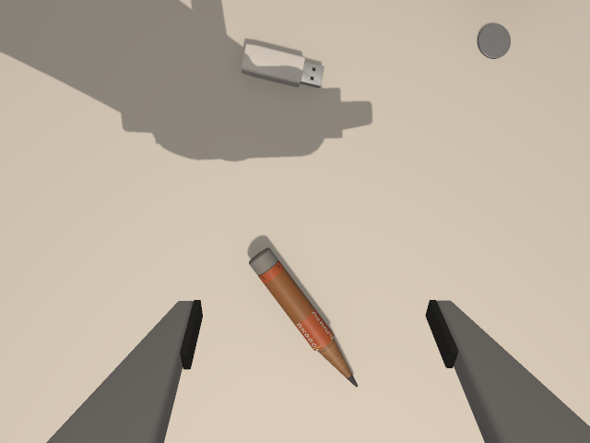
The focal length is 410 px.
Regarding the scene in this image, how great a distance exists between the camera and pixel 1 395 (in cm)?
22.9

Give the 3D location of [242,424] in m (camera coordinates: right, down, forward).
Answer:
(-0.031, 0.121, 0.244)

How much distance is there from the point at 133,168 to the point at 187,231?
1.86 inches

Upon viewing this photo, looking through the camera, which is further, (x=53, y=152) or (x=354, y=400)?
(x=354, y=400)

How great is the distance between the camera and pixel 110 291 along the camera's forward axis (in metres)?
0.23

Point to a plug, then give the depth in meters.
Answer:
(280, 66), 0.231 meters

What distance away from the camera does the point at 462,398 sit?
0.26 m

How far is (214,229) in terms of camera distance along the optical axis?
239 millimetres

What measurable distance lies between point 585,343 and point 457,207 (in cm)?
12.6

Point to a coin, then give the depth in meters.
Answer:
(493, 41), 0.252 meters

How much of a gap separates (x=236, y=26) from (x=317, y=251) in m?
0.14

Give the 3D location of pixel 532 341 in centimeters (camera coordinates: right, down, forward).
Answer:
(15.3, 7.7, 26.2)

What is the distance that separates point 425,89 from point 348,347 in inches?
6.50

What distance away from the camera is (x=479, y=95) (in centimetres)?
25.4

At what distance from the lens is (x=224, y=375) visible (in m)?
0.24

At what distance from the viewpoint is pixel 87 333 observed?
233 millimetres

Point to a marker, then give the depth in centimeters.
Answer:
(300,309), 23.0 centimeters

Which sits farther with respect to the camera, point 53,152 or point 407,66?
point 407,66

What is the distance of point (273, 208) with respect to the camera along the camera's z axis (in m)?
0.24
